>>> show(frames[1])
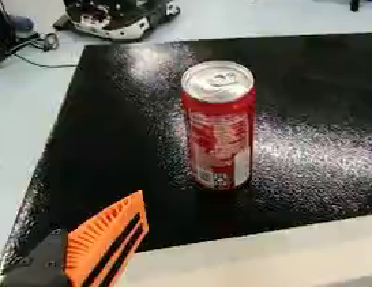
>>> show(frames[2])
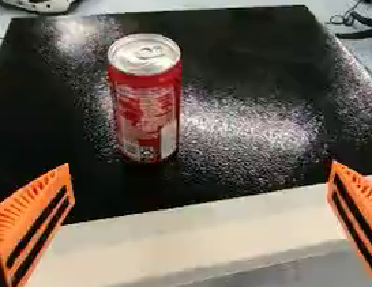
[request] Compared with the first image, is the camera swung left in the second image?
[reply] No
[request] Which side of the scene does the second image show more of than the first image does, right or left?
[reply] Right
